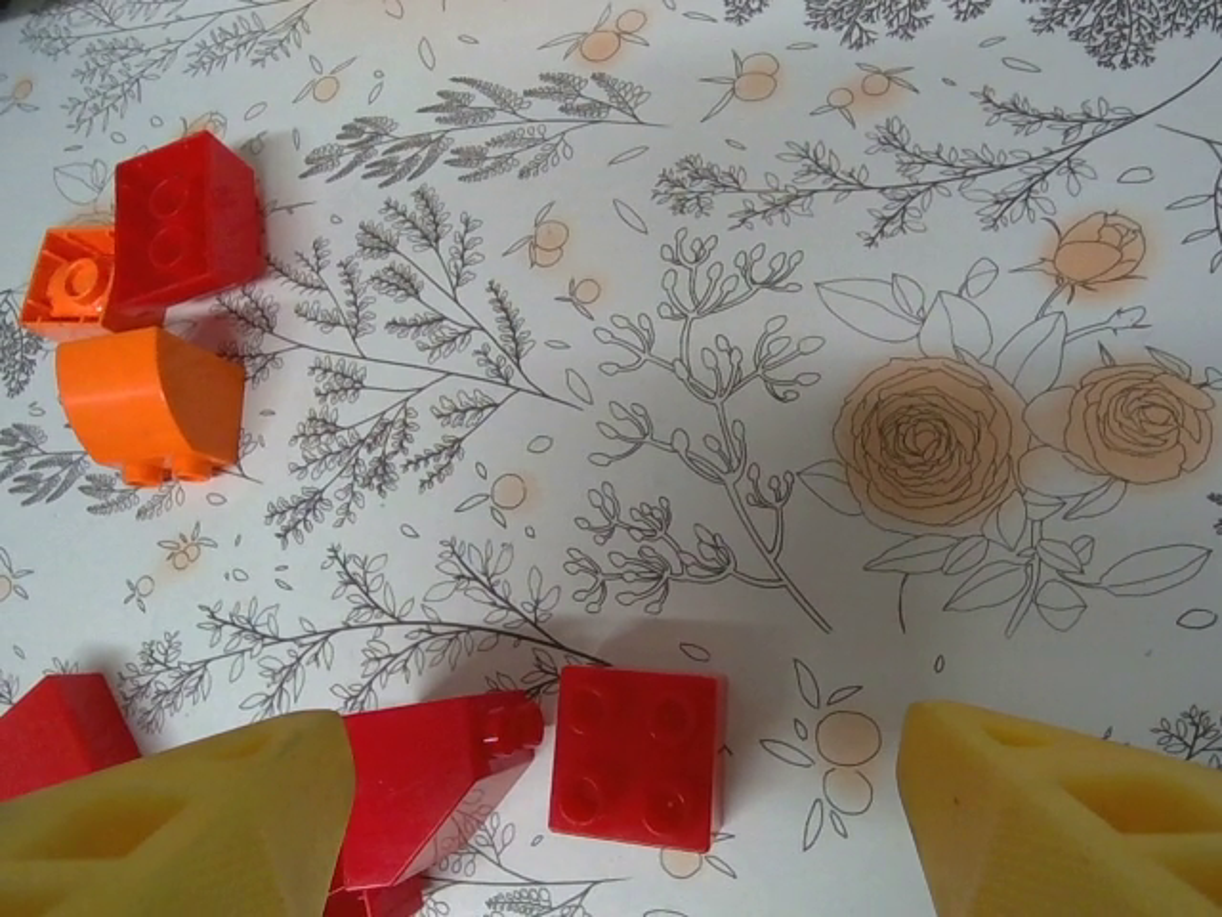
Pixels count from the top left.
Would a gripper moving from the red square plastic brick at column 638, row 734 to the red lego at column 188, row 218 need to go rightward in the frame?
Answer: no
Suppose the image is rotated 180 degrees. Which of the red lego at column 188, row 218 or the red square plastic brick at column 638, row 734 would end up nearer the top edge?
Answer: the red square plastic brick
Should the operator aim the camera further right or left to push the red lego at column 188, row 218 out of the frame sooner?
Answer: right
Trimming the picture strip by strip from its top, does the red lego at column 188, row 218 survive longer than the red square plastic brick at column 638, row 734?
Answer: no
